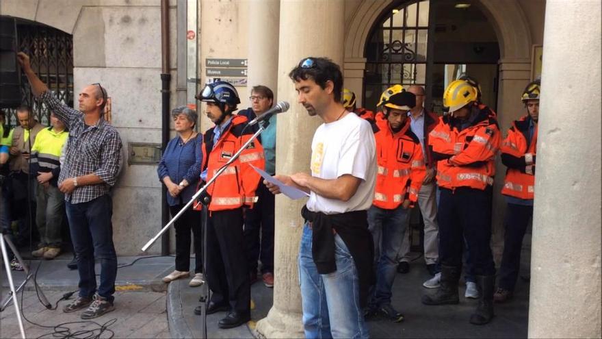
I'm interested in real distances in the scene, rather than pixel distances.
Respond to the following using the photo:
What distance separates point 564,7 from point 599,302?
1.30 m

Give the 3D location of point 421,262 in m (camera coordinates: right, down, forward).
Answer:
(1.48, 1.14, 6.74)

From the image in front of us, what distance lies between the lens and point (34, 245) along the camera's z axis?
8109mm

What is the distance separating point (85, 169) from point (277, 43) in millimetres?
2812

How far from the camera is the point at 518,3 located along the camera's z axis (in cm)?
669

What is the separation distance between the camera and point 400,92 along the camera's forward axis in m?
4.70

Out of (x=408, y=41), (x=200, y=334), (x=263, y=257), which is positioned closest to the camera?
(x=200, y=334)

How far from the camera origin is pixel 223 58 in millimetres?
7363

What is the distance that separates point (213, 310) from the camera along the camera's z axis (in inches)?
199

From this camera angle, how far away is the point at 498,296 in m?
5.25

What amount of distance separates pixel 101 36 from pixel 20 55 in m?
3.29

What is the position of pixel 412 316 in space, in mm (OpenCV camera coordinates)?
(1002, 1318, 4941)

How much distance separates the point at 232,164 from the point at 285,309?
1.30 m

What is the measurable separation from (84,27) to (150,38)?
0.96 m

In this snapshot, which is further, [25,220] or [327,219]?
[25,220]

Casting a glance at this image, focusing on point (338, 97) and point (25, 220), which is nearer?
point (338, 97)

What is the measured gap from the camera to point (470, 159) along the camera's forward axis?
15.4ft

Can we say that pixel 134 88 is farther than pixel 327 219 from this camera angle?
Yes

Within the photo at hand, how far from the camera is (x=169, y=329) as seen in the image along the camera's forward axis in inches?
200

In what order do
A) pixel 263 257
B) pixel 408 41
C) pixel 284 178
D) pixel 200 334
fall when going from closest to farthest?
pixel 284 178 < pixel 200 334 < pixel 263 257 < pixel 408 41

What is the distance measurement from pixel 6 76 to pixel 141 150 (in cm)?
342

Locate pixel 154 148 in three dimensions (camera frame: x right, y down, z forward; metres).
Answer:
(-2.00, -0.29, 7.56)

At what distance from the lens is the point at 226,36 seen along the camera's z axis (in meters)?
7.35
